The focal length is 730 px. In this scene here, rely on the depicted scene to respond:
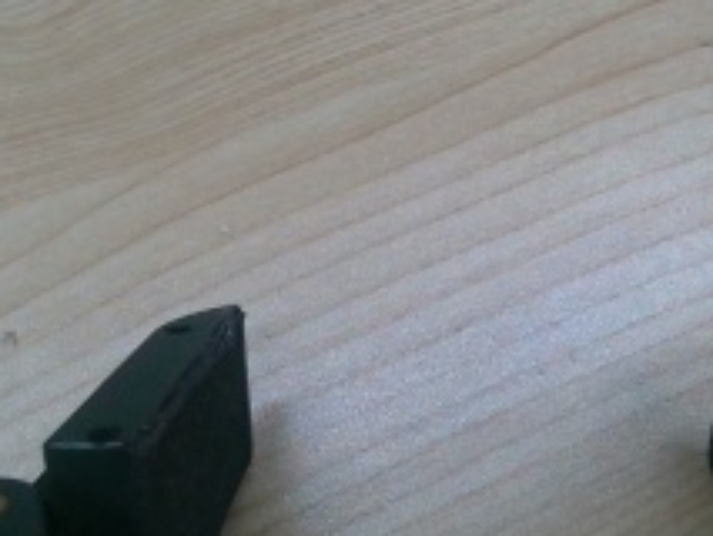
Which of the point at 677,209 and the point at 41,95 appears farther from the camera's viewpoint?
the point at 41,95

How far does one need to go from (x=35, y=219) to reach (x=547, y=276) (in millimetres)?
90

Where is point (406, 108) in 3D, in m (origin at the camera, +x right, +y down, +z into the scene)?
(0.010, -0.031, 0.143)

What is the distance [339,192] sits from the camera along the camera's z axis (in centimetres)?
13.3

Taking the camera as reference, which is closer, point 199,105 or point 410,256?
point 410,256

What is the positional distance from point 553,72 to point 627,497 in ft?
0.282

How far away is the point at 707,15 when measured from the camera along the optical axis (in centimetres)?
15.3

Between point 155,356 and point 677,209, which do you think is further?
point 677,209

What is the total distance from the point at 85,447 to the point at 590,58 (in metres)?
0.125

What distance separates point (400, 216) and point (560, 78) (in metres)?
0.047

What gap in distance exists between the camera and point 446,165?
0.135 m

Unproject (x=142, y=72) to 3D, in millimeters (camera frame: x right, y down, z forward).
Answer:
(-42, -39, 152)

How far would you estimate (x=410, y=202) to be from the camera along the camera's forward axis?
131mm

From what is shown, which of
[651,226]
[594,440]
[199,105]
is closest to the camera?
[594,440]

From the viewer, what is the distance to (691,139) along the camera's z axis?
0.135 m

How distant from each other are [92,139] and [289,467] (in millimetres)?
76

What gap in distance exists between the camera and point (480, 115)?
0.141 meters

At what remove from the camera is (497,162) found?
0.441 ft

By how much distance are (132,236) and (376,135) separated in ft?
0.157

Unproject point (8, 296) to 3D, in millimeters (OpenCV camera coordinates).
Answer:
(-57, 5, 125)

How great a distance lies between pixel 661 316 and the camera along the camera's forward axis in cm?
11.5

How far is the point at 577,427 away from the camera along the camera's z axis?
10.6 centimetres

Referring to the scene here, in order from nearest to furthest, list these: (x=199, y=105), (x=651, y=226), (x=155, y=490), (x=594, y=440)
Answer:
(x=155, y=490), (x=594, y=440), (x=651, y=226), (x=199, y=105)
